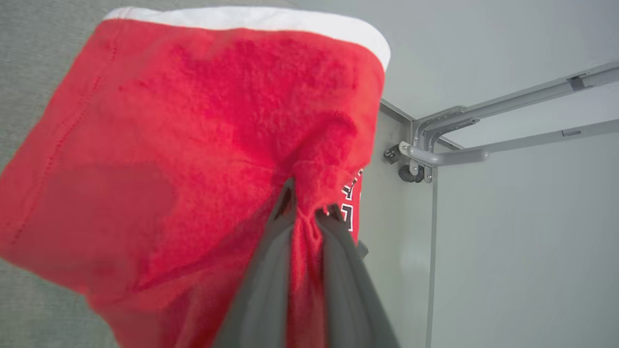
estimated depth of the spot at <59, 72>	5.4 inches
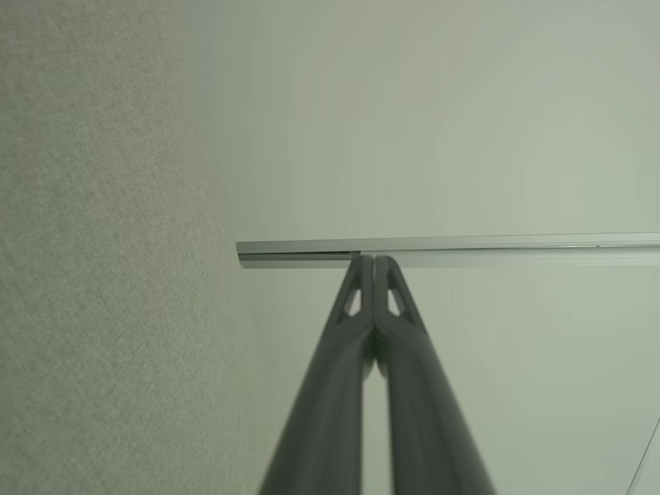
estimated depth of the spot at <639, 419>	32.1 inches
